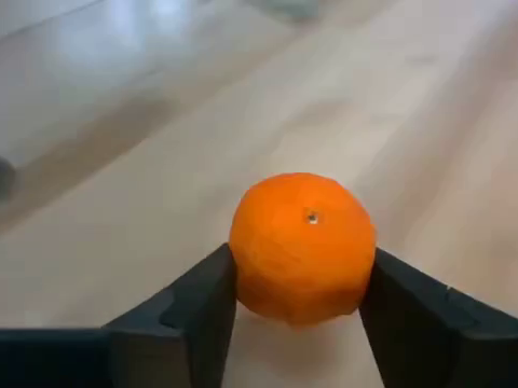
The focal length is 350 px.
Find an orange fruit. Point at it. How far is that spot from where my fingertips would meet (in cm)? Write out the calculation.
Where the fingertips would meet: at (301, 258), depth ~ 11.0 cm
Orange fruit: at (301, 241), depth ~ 8.4 cm
Forward = object depth - fingertip depth = 8.4 - 11.0 = -2.6 cm
Right of the fingertips ~ -0.2 cm
Down from the fingertips ~ -0.8 cm
Distance = sqrt(forward**2 + right**2 + down**2) = sqrt((-2.6)**2 + (-0.2)**2 + (-0.8)**2) = 2.7 cm
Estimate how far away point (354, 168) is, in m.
0.17
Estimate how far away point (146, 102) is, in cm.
19.0
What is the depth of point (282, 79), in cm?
21.2
